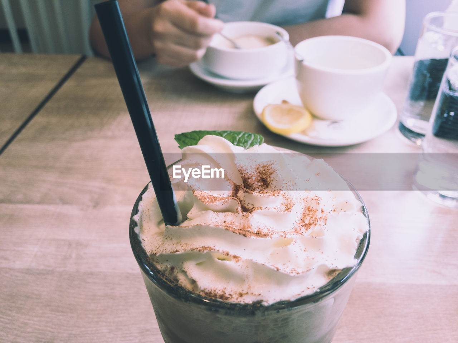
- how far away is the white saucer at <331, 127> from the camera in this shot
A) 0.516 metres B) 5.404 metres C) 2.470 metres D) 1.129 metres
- A)
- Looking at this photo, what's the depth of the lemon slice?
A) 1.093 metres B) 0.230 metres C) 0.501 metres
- C)
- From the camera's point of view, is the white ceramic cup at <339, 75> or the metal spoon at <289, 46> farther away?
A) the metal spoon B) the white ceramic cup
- A)
